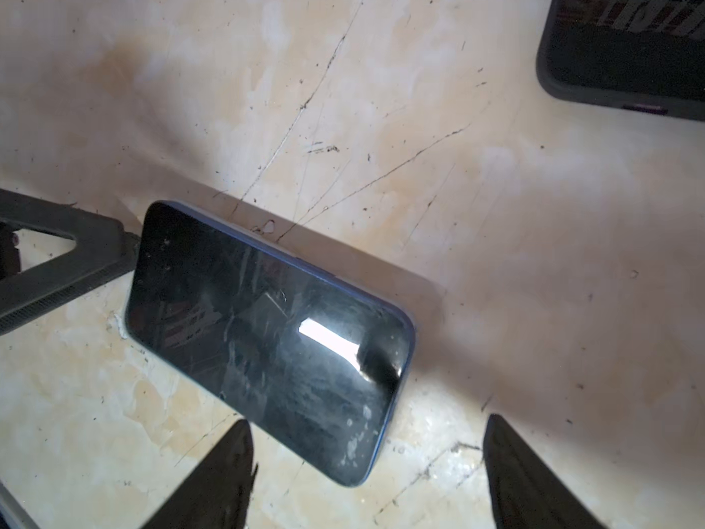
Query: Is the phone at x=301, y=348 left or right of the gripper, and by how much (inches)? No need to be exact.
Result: left: 1 in
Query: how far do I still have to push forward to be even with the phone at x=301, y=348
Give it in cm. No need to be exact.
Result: 5 cm
